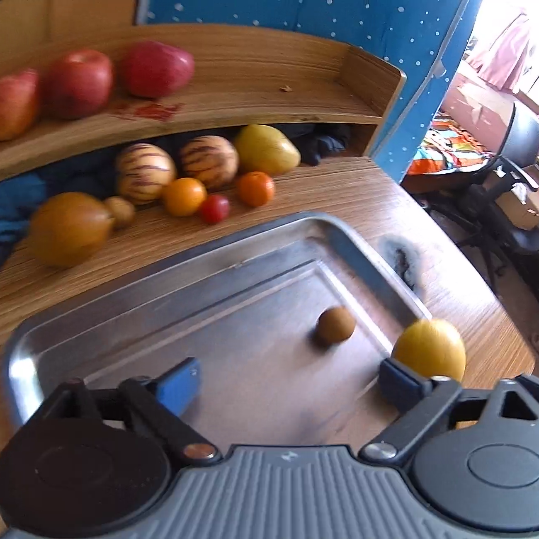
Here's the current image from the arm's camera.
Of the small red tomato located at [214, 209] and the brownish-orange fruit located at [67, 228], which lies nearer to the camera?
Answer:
The brownish-orange fruit
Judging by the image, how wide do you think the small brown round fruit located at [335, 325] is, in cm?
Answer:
Approximately 2.9 cm
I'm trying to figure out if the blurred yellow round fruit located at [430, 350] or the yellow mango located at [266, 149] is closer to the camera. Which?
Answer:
The blurred yellow round fruit
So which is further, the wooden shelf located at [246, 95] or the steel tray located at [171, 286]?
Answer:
The wooden shelf
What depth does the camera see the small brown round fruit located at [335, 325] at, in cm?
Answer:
Approximately 20.9 cm
